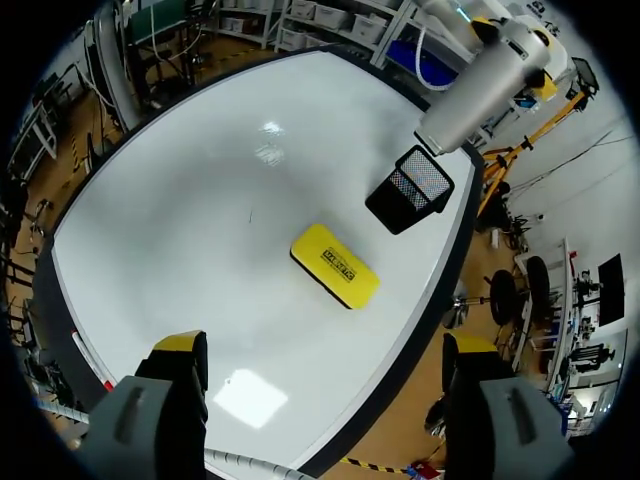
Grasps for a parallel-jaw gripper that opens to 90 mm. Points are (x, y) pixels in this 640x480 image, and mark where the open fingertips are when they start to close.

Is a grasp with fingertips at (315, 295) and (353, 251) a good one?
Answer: Yes

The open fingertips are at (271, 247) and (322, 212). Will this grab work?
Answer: No

